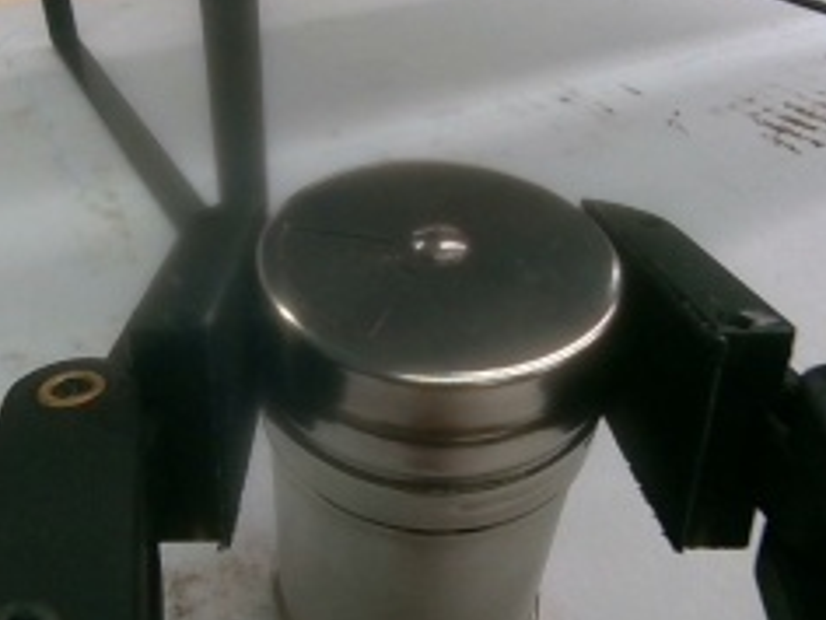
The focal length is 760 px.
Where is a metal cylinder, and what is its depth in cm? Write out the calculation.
Location: (442, 274)
Opposite edges: (267, 406), (582, 406)
Apparent size = 582 - 267 = 315 px
Real size ≈ 2.9 cm
Depth = focal length * real size / apparent size = 760 * 2.9 / 315 = 7.0 cm
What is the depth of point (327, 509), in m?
0.075
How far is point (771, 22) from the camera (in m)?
0.376
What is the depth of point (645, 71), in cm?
32.1
